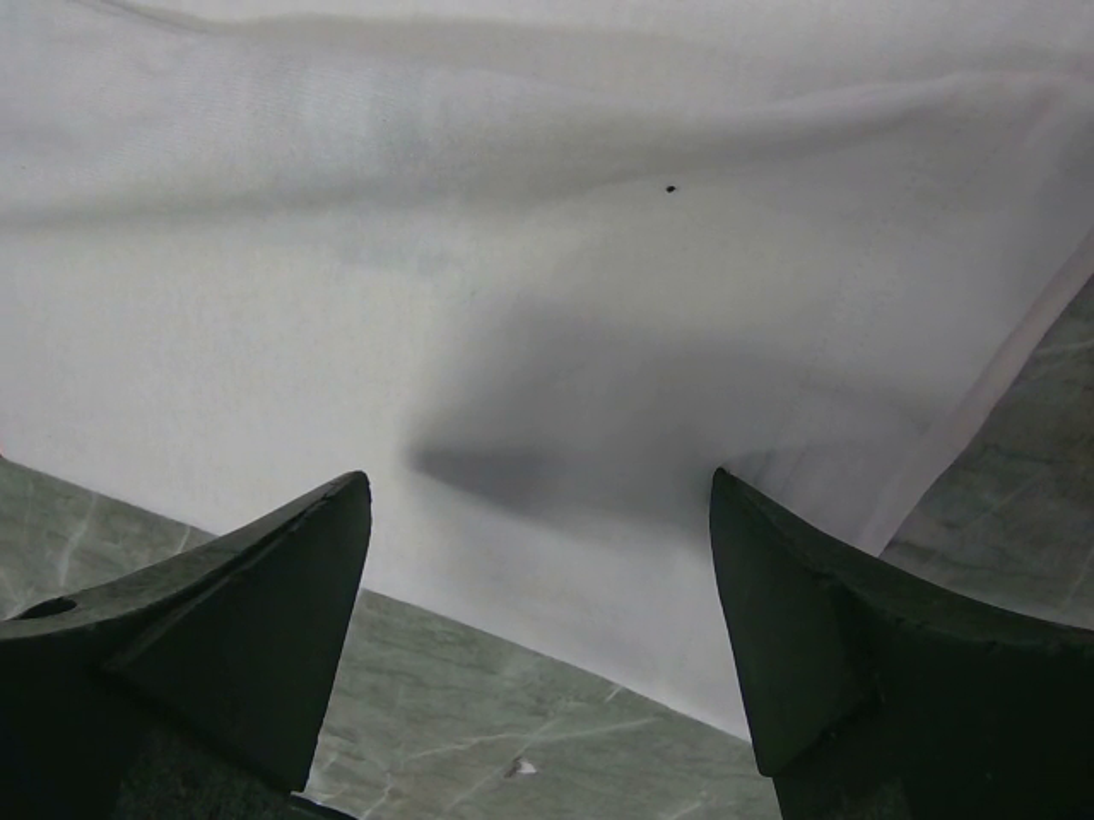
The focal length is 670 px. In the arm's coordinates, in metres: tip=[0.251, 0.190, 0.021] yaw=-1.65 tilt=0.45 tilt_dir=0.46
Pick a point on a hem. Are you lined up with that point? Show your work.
Hem: pixel (987, 393)
Spot straight below the gripper: (548, 465)
Gap right in the picture ~ 0.086 m
Gap up in the picture ~ 0.029 m
Picture right, in the arm's axes = (cos(yaw), sin(yaw)) = (cos(-1.65), sin(-1.65)) = (-0.079, -0.997)
Picture up, in the arm's axes = (-sin(yaw), cos(yaw)) = (0.997, -0.079)
Move = gap right * picture right + gap up * picture up = 0.086 * (-0.079, -0.997) + 0.029 * (0.997, -0.079) = (0.022, -0.088) m
Goal = tip + move = (0.251, 0.190) + (0.022, -0.088) = (0.273, 0.102) m
Length of the move = sqrt(0.022**2 + (-0.088)**2) = 0.091 m
Lined up (within 0.02 m)? 0.091 >= 0.02, so no
